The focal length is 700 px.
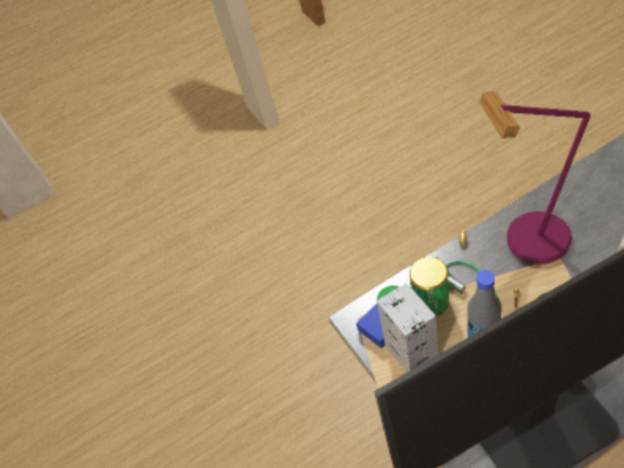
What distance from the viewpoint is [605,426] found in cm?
117.2

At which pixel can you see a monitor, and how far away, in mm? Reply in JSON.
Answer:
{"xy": [553, 358], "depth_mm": 972}

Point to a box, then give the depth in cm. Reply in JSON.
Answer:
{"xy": [408, 326], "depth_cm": 118.4}

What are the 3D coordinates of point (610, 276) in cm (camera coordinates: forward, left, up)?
(86.3, -37.7, -5.3)

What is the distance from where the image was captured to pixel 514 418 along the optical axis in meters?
1.077

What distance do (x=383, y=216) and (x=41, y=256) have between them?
4.079ft

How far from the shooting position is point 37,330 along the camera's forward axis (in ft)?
7.932

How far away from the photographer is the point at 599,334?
3.265 feet

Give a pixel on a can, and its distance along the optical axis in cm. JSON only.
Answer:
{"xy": [430, 284], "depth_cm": 129.6}

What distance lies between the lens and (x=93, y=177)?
2.822 m

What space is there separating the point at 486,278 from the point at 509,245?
0.320m

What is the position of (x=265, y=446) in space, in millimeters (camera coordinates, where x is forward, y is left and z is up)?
(2011, 134, -616)

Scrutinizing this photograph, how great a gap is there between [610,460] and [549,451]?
78.6 cm

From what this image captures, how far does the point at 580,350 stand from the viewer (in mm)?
1003

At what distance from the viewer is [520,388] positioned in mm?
993

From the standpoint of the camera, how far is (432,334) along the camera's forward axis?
123.0cm

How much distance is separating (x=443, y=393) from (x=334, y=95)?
214.1 cm
